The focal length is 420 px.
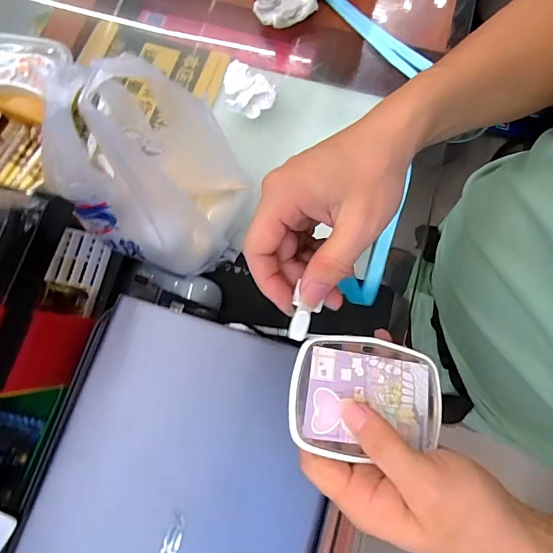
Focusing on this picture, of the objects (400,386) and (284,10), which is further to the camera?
(284,10)

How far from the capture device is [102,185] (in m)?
0.340

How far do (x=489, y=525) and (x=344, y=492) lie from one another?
0.253ft

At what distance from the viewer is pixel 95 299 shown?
462mm

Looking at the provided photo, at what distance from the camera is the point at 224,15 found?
56.6cm

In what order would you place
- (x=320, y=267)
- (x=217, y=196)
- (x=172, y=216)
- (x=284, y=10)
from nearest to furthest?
(x=320, y=267) < (x=172, y=216) < (x=217, y=196) < (x=284, y=10)

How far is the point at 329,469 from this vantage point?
10.43 inches

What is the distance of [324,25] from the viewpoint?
0.517 metres

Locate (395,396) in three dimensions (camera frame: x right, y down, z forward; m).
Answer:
(0.080, 0.078, 0.286)

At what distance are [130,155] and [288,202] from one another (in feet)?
0.497

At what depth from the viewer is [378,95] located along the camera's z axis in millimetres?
529

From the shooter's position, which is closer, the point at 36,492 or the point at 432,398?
the point at 432,398

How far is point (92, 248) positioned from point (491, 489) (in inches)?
16.34

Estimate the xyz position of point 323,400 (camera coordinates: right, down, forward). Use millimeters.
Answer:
(31, 76, 275)

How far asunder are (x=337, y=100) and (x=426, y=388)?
0.389 m

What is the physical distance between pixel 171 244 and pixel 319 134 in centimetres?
25.1

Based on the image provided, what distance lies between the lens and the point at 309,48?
54.1 cm

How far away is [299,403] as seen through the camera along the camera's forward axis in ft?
0.890

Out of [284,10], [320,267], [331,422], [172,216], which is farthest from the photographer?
[284,10]

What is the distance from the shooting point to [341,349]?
28.5cm

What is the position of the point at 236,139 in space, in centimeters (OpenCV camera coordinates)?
(-4.7, -16.8, 49.8)

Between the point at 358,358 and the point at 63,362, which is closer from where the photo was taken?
the point at 358,358

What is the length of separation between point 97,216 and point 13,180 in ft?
0.531
